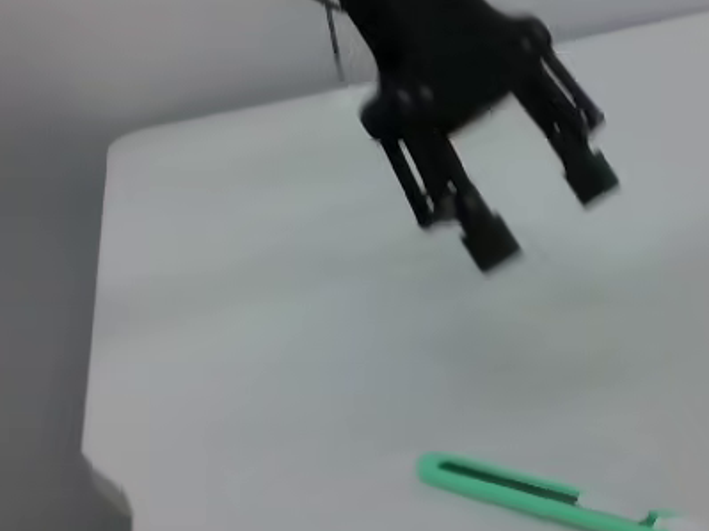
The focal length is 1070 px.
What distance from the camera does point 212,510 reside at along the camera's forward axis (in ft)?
1.555

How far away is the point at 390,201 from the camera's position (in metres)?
0.693

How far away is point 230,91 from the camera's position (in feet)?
2.867

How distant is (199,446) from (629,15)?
1.855 ft

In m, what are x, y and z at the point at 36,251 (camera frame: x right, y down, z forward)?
(-0.257, -0.012, 0.905)

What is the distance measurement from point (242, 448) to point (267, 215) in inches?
9.02

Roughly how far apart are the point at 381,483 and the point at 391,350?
0.098 m

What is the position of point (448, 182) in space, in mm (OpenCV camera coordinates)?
(38, -34, 435)

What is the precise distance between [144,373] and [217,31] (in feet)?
1.198

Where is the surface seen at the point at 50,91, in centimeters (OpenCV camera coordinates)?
(-23.0, -13.3, 84.7)

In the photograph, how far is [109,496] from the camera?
503 mm

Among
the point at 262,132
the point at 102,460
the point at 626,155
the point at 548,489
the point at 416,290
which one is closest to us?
the point at 548,489

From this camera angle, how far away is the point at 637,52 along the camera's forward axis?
838mm

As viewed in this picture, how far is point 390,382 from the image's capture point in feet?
1.737

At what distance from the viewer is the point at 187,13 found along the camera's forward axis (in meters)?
0.838

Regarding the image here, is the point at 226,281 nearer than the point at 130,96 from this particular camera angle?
Yes

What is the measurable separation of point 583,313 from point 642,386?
6.8cm

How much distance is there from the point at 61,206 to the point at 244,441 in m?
0.442

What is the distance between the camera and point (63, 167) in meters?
0.877

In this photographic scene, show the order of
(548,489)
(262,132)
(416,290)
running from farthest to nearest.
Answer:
(262,132) > (416,290) > (548,489)

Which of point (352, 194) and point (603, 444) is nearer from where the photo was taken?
point (603, 444)

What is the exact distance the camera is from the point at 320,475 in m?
0.481
